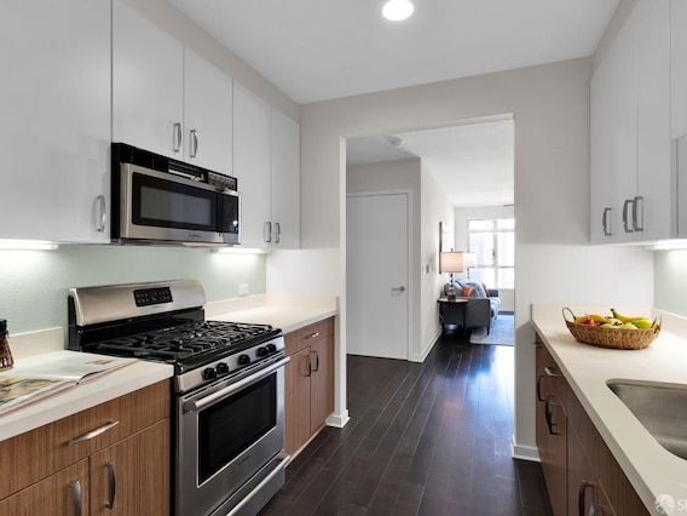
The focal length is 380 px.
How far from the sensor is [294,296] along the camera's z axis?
3036mm

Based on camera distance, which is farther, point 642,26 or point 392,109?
point 392,109

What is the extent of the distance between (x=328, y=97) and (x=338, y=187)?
703 millimetres

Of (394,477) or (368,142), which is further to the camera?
(368,142)

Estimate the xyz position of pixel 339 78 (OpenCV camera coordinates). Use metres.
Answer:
(-0.03, -1.26, 2.66)

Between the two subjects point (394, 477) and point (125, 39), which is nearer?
point (125, 39)

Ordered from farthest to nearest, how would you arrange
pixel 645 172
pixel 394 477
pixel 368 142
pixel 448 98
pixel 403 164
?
pixel 403 164, pixel 368 142, pixel 448 98, pixel 394 477, pixel 645 172

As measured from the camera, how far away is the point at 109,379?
1294mm

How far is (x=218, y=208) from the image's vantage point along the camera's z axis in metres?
2.09

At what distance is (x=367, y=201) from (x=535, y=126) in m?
2.73

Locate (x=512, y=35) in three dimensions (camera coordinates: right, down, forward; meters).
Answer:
(0.96, -1.26, 2.13)

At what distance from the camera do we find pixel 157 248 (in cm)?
216

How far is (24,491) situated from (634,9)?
2.76 metres

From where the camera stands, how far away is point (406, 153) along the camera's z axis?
4523 mm

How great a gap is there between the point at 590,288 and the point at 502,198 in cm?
600

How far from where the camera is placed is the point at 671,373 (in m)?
1.34

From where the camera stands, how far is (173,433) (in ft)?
4.91

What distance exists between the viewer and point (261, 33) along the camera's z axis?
7.11ft

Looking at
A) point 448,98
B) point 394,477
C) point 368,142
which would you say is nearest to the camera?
point 394,477

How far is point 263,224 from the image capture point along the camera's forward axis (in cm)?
256

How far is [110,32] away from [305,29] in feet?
3.25

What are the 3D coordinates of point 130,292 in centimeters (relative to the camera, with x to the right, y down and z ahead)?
(-108, 17, 193)

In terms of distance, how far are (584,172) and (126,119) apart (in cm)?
253
